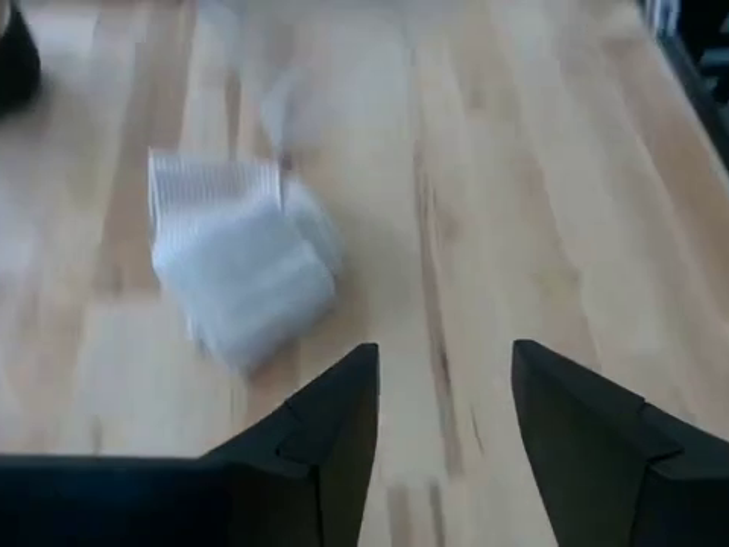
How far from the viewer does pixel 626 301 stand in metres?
0.301

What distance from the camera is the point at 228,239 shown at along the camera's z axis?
10.82 inches

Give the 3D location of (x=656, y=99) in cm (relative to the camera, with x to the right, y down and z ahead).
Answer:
(23.7, -14.1, 38.2)

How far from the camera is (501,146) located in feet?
1.197

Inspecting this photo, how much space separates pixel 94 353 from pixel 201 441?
0.087 meters

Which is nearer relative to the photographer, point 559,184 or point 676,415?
point 676,415

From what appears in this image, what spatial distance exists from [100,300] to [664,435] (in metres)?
0.325

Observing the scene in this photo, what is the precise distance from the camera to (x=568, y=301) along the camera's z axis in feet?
0.995

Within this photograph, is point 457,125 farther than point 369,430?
Yes

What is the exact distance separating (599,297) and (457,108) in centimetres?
18.2

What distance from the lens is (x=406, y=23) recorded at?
1.426ft

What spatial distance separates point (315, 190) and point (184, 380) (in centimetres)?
15.2

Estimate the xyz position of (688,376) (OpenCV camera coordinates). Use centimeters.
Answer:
(19.3, 6.1, 27.7)

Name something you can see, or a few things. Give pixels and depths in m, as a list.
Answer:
- bandage (237,249): 0.275 m

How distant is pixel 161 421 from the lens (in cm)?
27.8

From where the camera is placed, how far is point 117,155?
0.370m

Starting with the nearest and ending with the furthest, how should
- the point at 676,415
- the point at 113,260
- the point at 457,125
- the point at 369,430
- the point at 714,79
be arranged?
the point at 369,430 → the point at 676,415 → the point at 113,260 → the point at 457,125 → the point at 714,79

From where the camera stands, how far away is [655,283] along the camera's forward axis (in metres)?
0.306
